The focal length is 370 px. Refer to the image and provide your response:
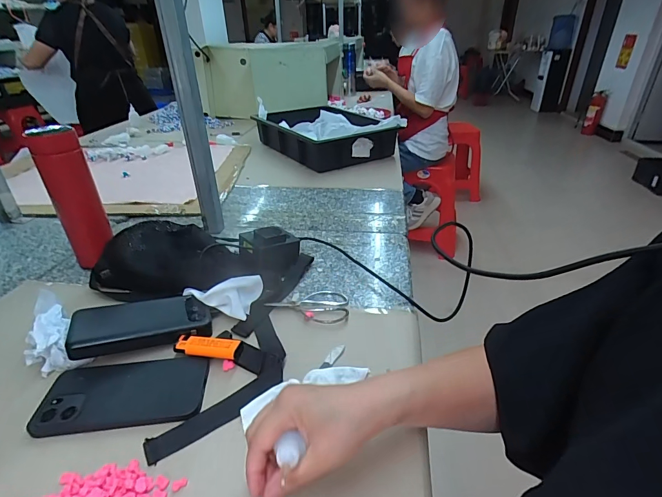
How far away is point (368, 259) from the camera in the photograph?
24.84 inches

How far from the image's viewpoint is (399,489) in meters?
0.31

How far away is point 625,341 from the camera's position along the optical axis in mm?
232

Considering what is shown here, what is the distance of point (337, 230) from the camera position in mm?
743

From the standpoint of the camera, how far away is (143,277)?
1.827 ft

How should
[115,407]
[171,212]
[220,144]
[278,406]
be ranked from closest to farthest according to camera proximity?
[278,406], [115,407], [171,212], [220,144]

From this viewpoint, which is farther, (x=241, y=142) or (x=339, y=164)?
(x=241, y=142)

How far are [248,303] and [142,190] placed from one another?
65.7cm

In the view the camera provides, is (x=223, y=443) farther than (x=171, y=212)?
No

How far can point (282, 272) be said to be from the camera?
0.58m

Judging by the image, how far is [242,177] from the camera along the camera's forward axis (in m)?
1.04

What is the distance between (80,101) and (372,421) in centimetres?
267.2

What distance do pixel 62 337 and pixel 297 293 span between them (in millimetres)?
295

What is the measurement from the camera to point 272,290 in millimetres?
560

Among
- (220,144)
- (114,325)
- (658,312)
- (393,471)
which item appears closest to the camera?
(658,312)

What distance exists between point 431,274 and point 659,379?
1577 millimetres

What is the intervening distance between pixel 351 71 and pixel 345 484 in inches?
94.06

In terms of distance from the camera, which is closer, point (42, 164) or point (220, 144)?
point (42, 164)

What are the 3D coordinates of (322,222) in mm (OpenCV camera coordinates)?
(-17, -55, 779)

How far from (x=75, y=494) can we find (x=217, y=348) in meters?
0.17

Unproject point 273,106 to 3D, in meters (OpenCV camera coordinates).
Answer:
(-0.296, -0.728, 1.889)

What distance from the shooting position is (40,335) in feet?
1.40

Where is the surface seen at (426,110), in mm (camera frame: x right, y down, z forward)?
(449, -649, 1740)
